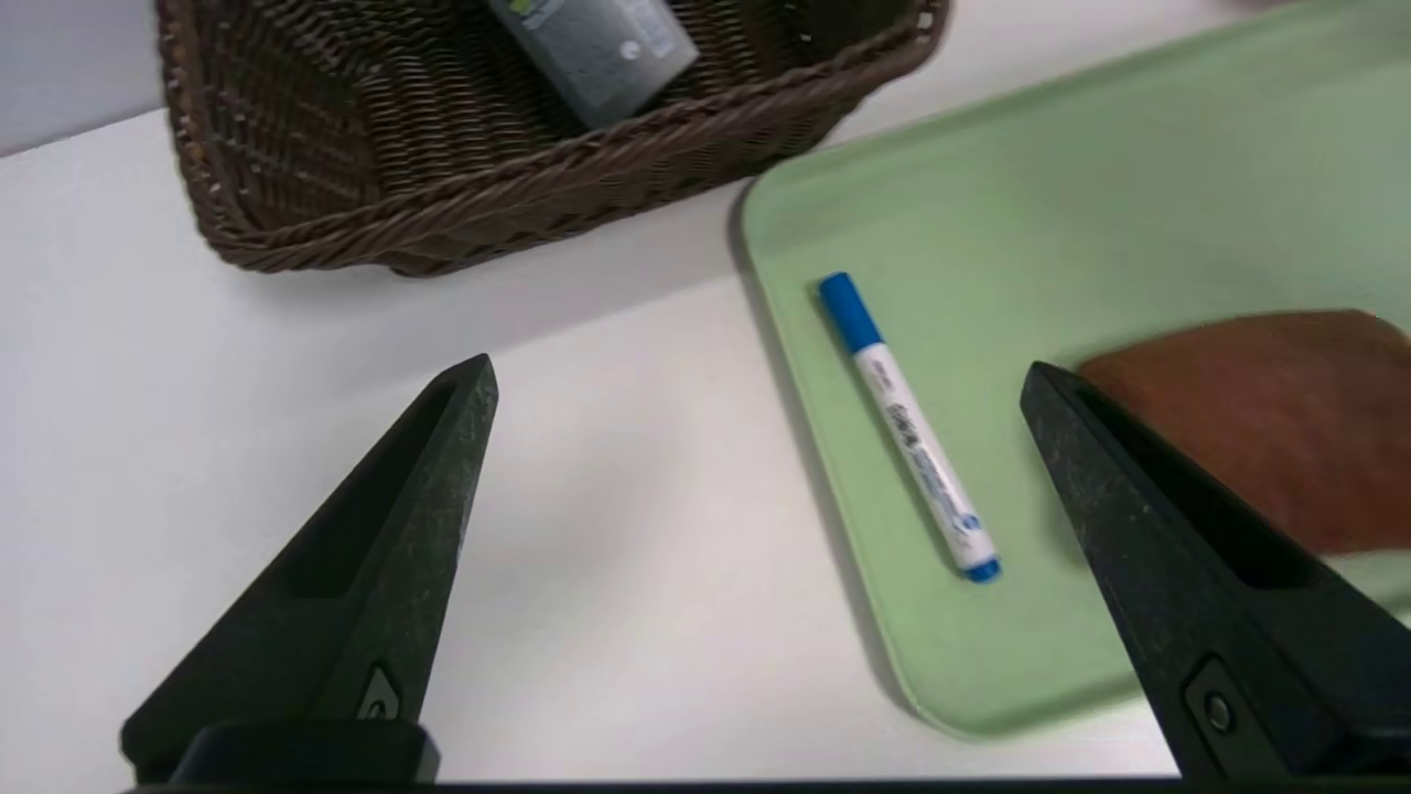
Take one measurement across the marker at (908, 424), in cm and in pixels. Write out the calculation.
Actual size ≈ 14.4 cm
Opposite edges: (832, 275), (988, 580)
Size in the image = √((988 - 832)² + (580 - 275)²) = 343 px
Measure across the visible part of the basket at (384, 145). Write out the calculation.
Actual size ≈ 26.4 cm
Opposite edges: (174, 137), (822, 137)
Size in the image = 822 - 174 = 648 px
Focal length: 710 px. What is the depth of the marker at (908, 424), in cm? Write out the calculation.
Distance = focal length × actual size / size in the image = 710 × 14.4 / 343 = 29.8 cm
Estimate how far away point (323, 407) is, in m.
0.35
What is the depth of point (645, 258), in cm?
35.2
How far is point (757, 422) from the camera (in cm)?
32.4
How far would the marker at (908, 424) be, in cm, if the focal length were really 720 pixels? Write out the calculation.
Distance = focal length × actual size / size in the image = 720 × 14.4 / 343 = 30.2 cm
